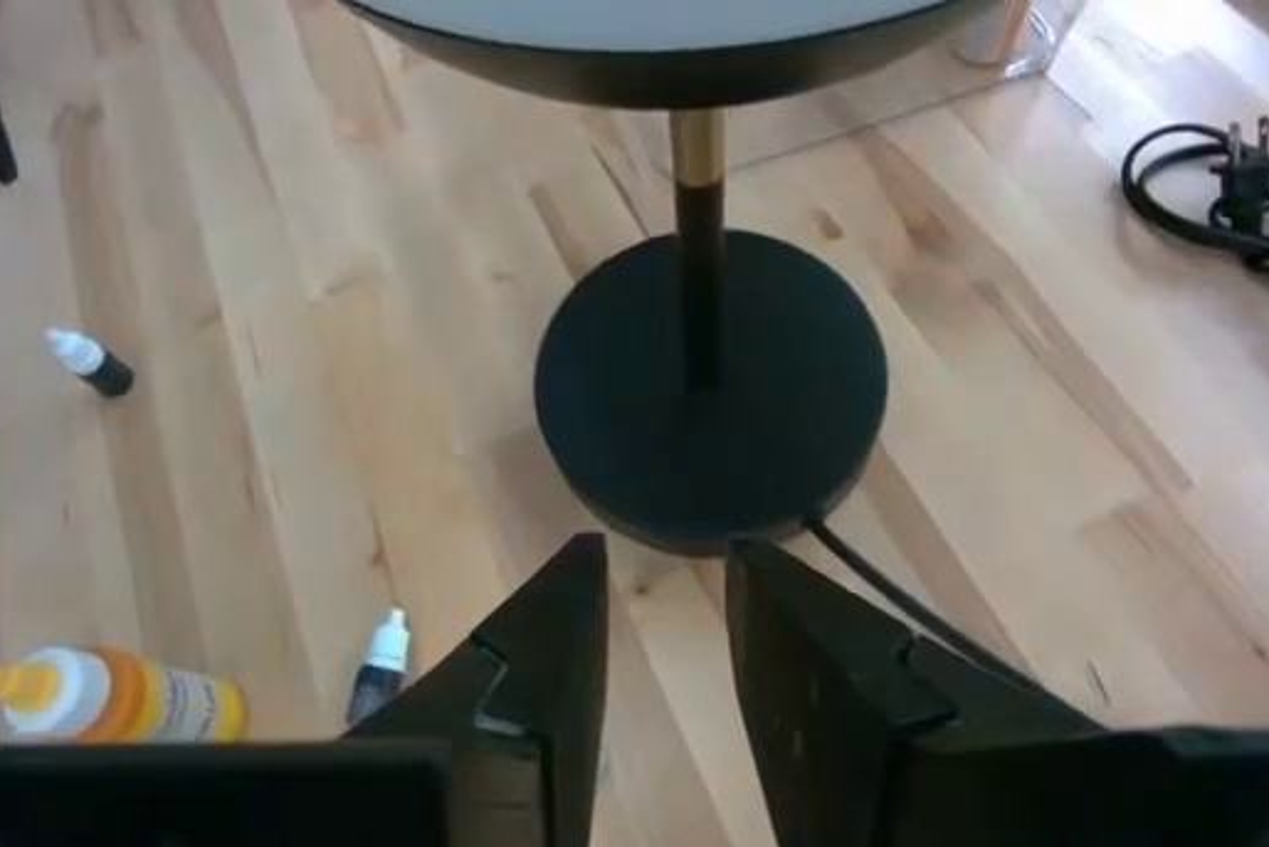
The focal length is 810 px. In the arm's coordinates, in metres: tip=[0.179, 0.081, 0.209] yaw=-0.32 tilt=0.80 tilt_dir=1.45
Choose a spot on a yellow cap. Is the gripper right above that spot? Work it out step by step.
Yellow cap: pixel (20, 687)
Going straight down, the gripper lands at: (751, 721)
Gap right in the image ≈ -0.215 m
Gap up in the image ≈ 0.001 m
Image right, in the arm's axes = (cos(yaw), sin(yaw)) = (cos(-0.32), sin(-0.32)) = (0.949, -0.315)
Image up, in the arm's axes = (-sin(yaw), cos(yaw)) = (0.315, 0.949)
Move = gap right × image right + gap up × image up = -0.215 × (0.949, -0.315) + 0.001 × (0.315, 0.949) = (-0.204, 0.069) m
Goal = tip + move = (0.179, 0.081) + (-0.204, 0.069) = (-0.025, 0.150) m
Distance to move = √((-0.204)² + 0.069²) = 0.215 m
Lined up (within 0.02 m)? 0.215 ≥ 0.02, so no
